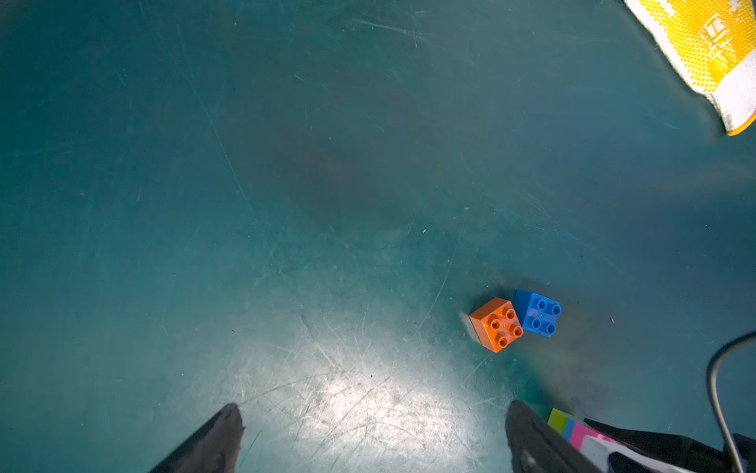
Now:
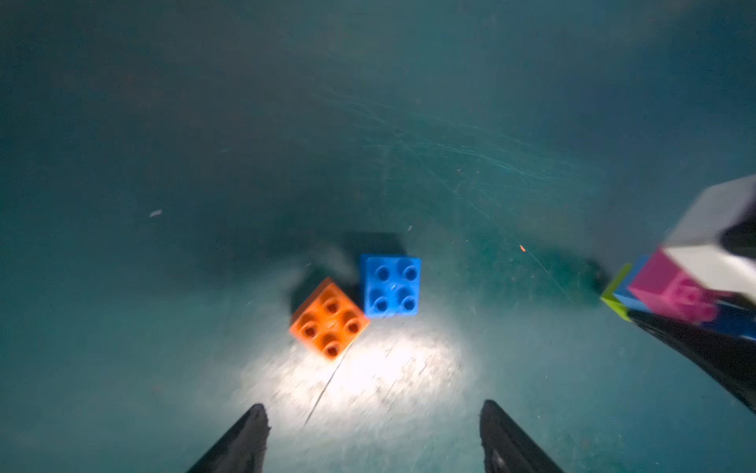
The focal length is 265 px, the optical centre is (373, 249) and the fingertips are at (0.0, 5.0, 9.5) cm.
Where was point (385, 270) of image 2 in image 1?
[543, 303]
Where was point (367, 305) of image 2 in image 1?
[525, 321]
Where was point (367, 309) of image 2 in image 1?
[524, 324]
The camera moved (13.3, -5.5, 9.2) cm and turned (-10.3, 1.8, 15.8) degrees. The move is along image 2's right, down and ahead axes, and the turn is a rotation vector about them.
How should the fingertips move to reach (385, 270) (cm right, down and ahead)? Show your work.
Match in image 1: (543, 303)
Lens distortion: small
Corrected for the turn = (543, 303) rotated by (10.3, -1.8, -15.8) degrees = (532, 209)
Parallax in x = 532 - 385 = 147 px
Pixels from centre = 532 - 373 = 159 px
Depth = (focal length * move right - pixels from centre * move ahead) / parallax = (265 * 13.3 - 159 * 9.2) / 147 = (3524.5 - 1462.8) / 147 = 2061.7 / 147 = 14.0 cm
Right of the camera = (x - centre x) * depth / focal length = (385 - 373) * 14.0 / 265 = 0.6 cm
Down from the camera = (y - centre y) * depth / focal length = (270 - 249) * 14.0 / 265 = 1.1 cm
From the fingertips = (right, down, depth) - fingertips = (0.6, 1.1, 14.0) - (0.0, 5.0, 9.5) = (0.6, -3.9, 4.5) cm
If I closed now, would that point be between the fingertips? no
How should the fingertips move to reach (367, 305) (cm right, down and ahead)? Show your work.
Match in image 1: (525, 321)
Lens distortion: small
Corrected for the turn = (525, 321) rotated by (10.3, -1.8, -15.8) degrees = (519, 231)
Parallax in x = 519 - 367 = 152 px
Pixels from centre = 519 - 373 = 146 px
Depth = (focal length * move right - pixels from centre * move ahead) / parallax = (265 * 13.3 - 146 * 9.2) / 152 = (3524.5 - 1343.2) / 152 = 2181.3 / 152 = 14.4 cm
Right of the camera ≈ -0.4 cm
Down from the camera ≈ 2.8 cm
From the fingertips = (right, down, depth) - fingertips = (-0.4, 2.8, 14.4) - (0.0, 5.0, 9.5) = (-0.4, -2.2, 4.9) cm
If I closed now, would that point be between the fingertips? no
